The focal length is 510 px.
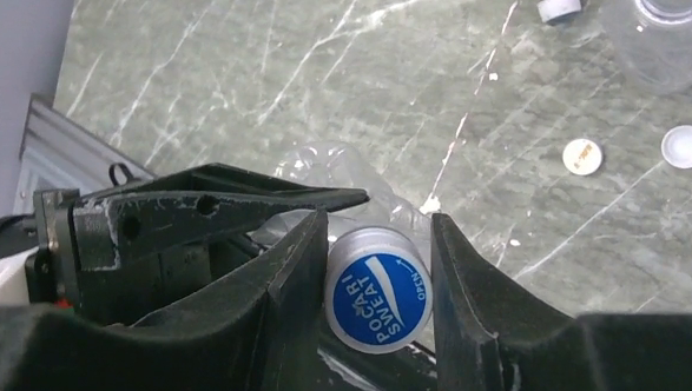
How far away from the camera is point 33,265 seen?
165 millimetres

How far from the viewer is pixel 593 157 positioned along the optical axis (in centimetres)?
37.7

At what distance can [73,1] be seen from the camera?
0.668 metres

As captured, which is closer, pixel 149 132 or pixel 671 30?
pixel 671 30

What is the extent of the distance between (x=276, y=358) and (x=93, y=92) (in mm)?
647

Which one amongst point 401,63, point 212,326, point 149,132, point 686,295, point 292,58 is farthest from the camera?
point 149,132

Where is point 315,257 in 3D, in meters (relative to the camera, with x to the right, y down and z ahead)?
(-0.007, 0.015, 0.127)

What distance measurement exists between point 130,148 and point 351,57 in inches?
12.40

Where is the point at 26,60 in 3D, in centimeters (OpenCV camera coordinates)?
(-39.4, -16.8, 66.1)

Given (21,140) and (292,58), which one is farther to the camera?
(21,140)

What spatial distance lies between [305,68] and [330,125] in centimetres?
6.1

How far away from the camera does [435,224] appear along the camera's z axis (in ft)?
0.436

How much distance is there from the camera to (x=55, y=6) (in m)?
0.650

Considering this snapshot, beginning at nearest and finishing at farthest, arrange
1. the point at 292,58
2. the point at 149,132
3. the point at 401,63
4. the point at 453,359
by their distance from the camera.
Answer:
the point at 453,359 → the point at 401,63 → the point at 292,58 → the point at 149,132

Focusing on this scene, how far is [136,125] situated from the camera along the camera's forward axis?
2.045 feet

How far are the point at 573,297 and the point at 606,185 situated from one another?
98mm

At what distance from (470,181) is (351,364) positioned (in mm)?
226

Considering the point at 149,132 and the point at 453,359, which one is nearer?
the point at 453,359

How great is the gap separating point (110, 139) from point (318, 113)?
0.977 ft

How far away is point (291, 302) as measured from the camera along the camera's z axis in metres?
0.105

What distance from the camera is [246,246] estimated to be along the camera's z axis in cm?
25.4

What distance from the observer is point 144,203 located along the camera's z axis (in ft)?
0.572

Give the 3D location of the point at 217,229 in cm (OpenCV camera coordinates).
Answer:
(-4.8, 1.2, 19.9)
